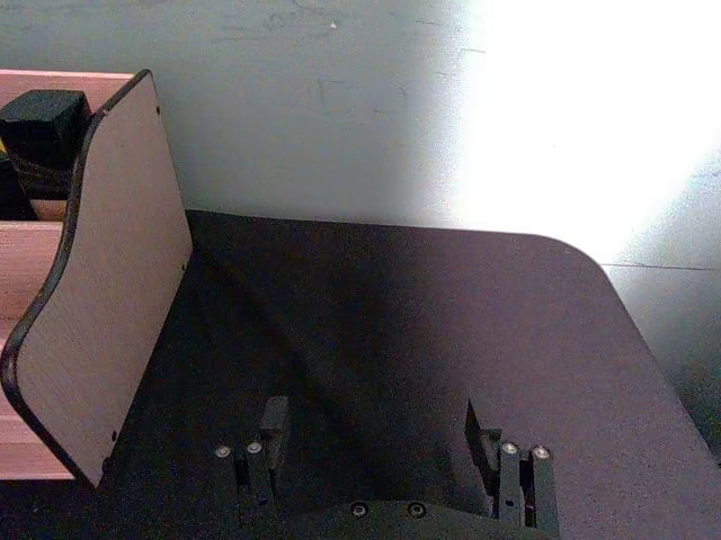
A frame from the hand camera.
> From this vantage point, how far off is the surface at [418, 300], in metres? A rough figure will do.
I'd say 0.32 m.
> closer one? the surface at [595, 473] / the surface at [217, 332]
The surface at [595, 473].
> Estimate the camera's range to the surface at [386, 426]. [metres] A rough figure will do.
Close to 0.24 m.
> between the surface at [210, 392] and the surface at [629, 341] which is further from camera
The surface at [629, 341] is the farther one.
